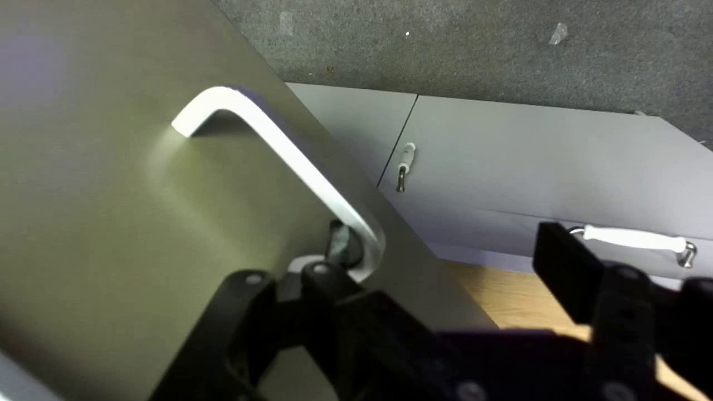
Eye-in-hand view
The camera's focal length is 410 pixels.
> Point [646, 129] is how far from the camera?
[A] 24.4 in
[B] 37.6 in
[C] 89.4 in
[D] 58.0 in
[B] 37.6 in
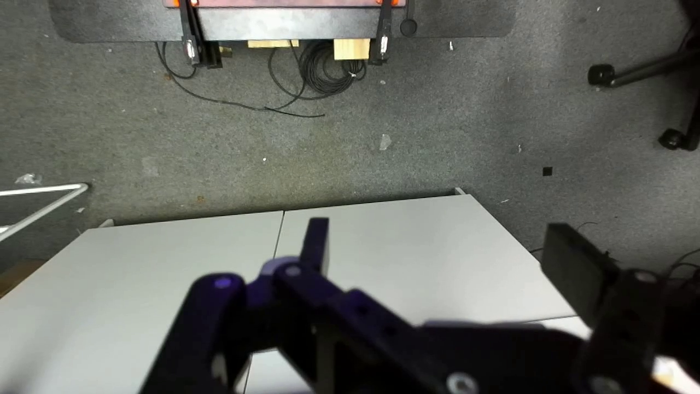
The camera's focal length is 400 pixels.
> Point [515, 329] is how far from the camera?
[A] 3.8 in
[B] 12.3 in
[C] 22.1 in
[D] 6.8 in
[A] 3.8 in
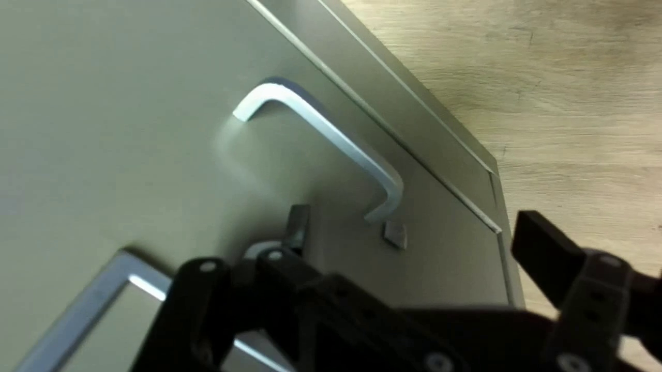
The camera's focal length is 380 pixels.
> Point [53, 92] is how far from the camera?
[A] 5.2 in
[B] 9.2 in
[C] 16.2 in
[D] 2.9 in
[A] 5.2 in
